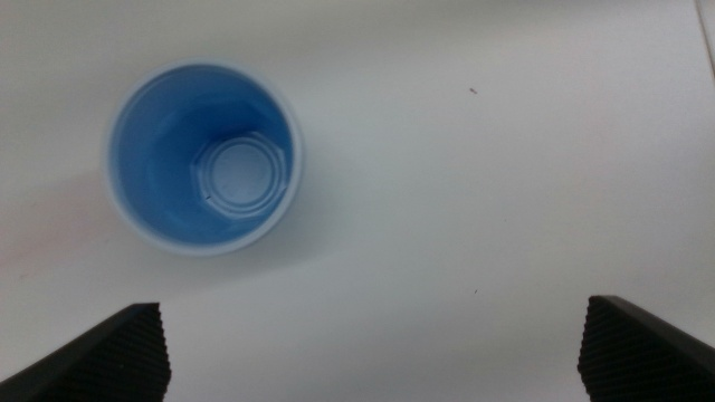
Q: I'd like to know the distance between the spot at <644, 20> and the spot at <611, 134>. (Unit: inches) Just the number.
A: 2.6
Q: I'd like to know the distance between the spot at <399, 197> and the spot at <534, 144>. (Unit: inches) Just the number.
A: 3.1
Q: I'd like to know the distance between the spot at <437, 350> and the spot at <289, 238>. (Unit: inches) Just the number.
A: 3.8
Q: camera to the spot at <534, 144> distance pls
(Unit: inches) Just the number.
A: 10.6
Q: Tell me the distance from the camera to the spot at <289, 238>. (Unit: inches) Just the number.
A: 10.4
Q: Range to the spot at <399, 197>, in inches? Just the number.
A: 10.5
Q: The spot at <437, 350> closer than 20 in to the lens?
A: yes
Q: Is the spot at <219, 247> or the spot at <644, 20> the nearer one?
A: spot at <219, 247>
